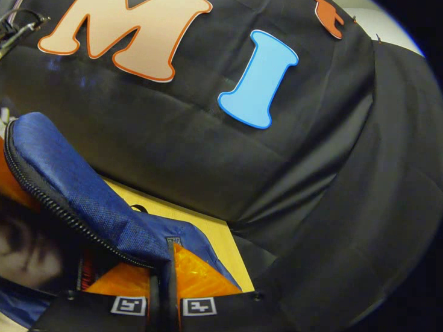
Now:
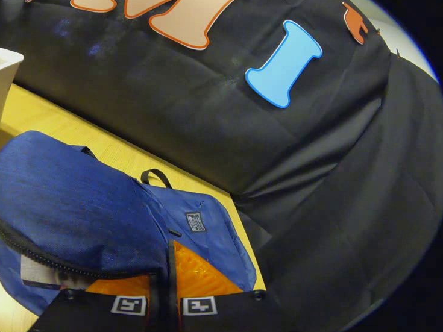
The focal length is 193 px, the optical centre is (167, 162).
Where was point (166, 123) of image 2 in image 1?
[146, 161]
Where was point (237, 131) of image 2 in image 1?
[220, 160]
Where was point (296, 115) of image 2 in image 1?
[281, 133]
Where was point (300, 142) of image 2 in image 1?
[291, 160]
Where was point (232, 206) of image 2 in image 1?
[226, 233]
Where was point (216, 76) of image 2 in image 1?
[187, 107]
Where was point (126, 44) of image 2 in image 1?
[96, 85]
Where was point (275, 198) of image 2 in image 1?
[275, 220]
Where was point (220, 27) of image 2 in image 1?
[184, 53]
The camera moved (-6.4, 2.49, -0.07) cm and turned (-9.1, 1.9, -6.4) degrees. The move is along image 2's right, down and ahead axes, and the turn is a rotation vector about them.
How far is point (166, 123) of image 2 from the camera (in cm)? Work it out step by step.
Same point in image 1: (146, 161)
Lens distortion: too large to triangulate
Estimated depth ≈ 50.7 cm
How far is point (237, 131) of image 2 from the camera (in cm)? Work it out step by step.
Same point in image 1: (220, 160)
Lens distortion: too large to triangulate
Estimated depth ≈ 50.7 cm
